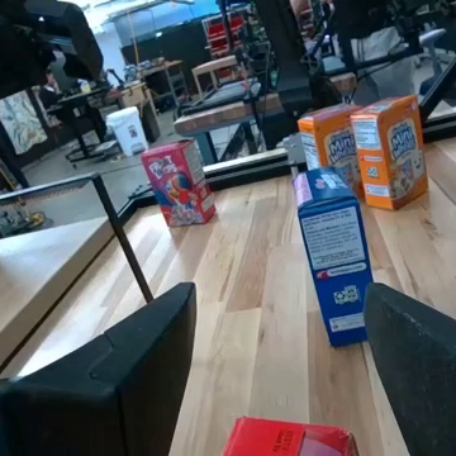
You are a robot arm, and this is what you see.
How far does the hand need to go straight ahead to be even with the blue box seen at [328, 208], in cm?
16.7 cm

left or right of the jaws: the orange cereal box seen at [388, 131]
Right

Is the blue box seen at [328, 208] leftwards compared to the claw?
Nope

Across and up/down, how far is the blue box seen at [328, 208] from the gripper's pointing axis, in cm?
Right by 4.3 cm; down by 2.4 cm

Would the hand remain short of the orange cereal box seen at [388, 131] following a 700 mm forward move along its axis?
Nope

